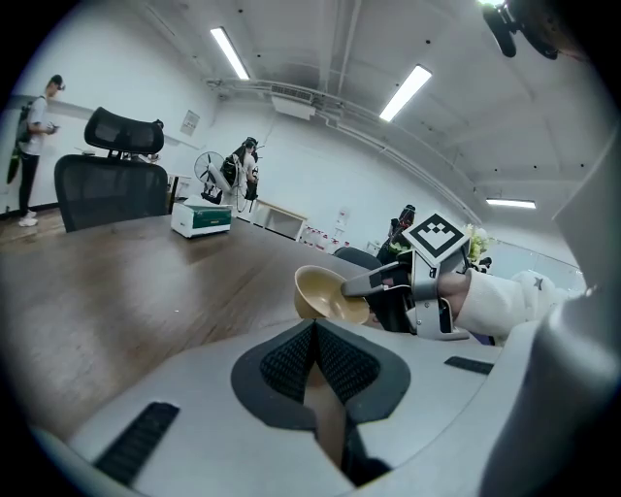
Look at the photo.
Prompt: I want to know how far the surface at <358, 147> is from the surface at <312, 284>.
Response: 3593 millimeters

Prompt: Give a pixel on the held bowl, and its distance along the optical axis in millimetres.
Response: <323, 290>, 241 millimeters

